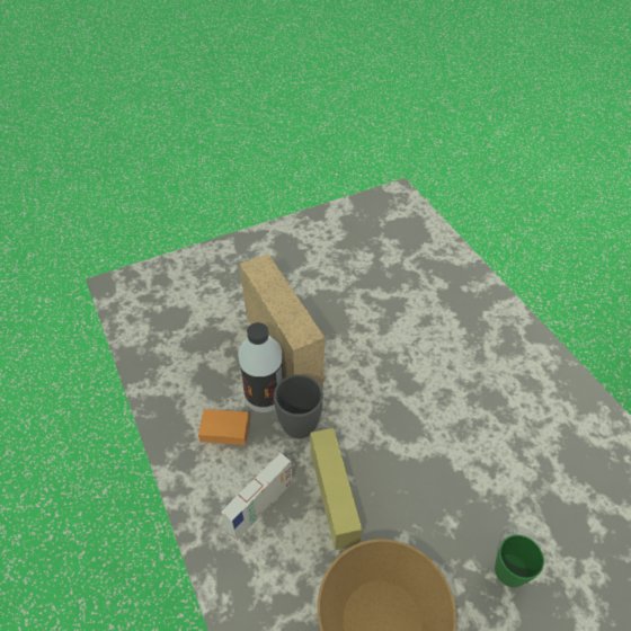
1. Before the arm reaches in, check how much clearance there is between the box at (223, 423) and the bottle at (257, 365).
approximately 1.7 cm
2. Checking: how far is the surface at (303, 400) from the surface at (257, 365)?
approximately 11.7 cm
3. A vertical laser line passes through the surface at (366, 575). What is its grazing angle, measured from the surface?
approximately 33°
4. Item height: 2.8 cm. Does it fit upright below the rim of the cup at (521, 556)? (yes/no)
yes
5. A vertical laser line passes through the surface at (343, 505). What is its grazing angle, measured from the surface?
approximately 90°
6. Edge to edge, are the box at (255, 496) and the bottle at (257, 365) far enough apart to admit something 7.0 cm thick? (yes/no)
yes
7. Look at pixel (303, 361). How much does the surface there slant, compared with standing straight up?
approximately 0°
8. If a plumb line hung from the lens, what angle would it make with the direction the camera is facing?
approximately 40°
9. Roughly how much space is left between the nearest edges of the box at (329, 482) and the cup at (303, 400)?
approximately 1.4 cm
